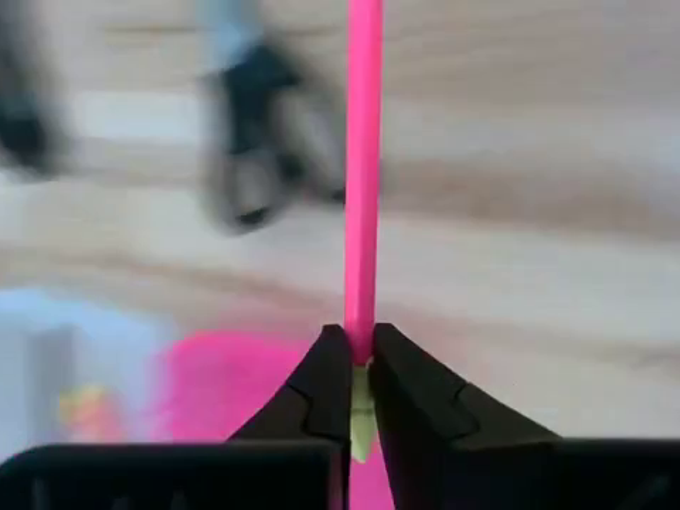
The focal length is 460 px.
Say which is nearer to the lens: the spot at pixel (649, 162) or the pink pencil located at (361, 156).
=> That's the pink pencil located at (361, 156).
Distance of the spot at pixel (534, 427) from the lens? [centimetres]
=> 6.3 cm or so.
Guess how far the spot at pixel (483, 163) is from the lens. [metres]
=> Estimated at 0.177 m.
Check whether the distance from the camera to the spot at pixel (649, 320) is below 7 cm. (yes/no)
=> No
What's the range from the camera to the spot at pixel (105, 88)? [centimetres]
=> It's 21.1 cm away.
